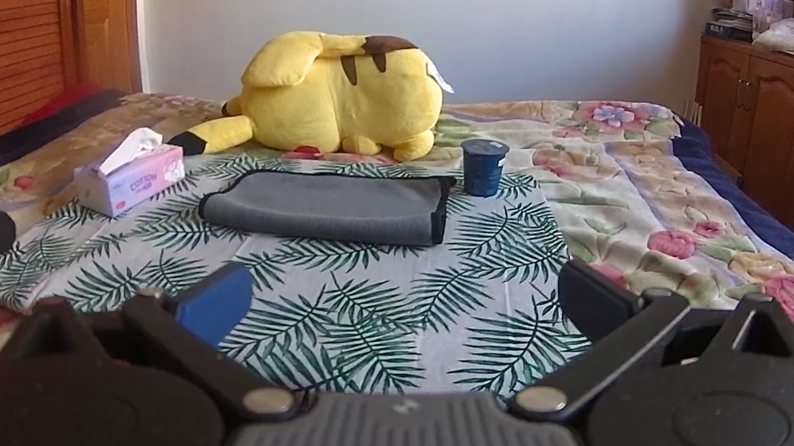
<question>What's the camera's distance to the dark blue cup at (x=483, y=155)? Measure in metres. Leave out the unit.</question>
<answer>0.621</answer>
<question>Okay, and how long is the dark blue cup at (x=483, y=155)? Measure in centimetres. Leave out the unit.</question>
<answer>8.1</answer>
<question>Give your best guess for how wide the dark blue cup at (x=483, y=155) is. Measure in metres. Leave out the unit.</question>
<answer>0.054</answer>
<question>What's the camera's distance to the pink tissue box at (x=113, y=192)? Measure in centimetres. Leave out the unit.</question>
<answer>51.9</answer>
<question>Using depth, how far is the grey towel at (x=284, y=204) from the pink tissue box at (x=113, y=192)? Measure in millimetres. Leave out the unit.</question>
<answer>234</answer>
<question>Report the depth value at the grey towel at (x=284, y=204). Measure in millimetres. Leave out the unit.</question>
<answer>565</answer>
